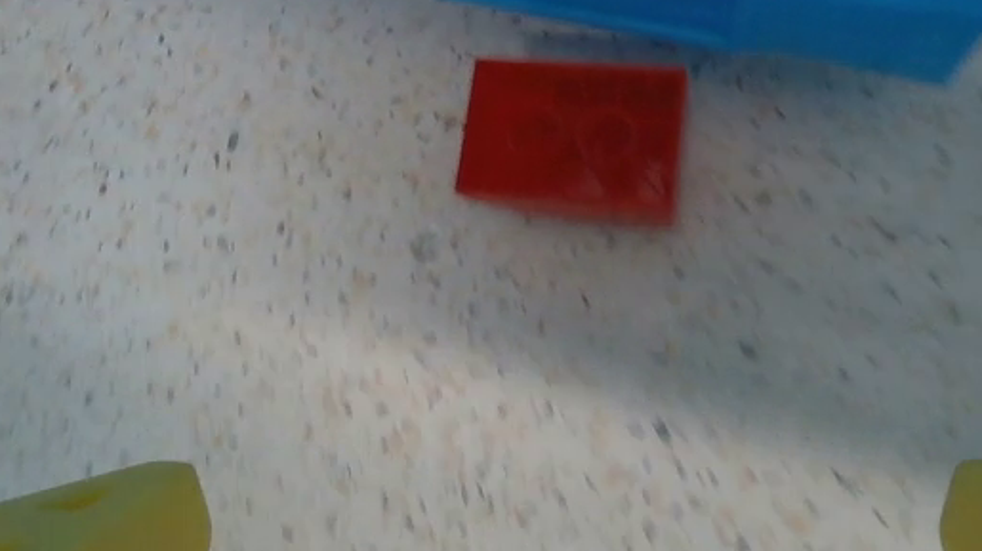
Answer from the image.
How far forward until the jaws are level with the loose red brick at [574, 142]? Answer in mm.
85
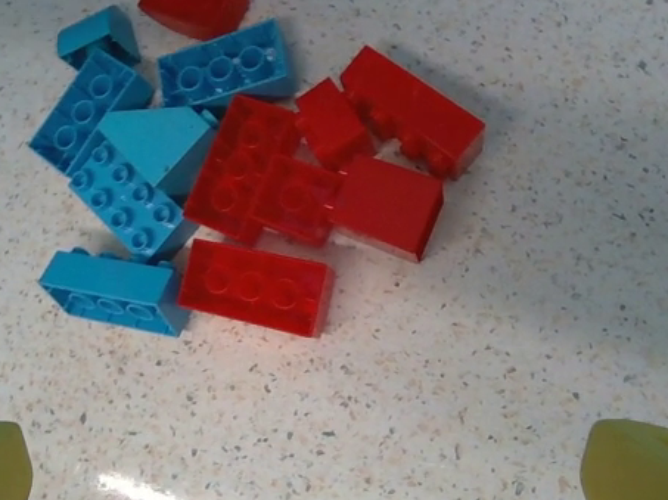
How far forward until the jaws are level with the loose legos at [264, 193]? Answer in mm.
172
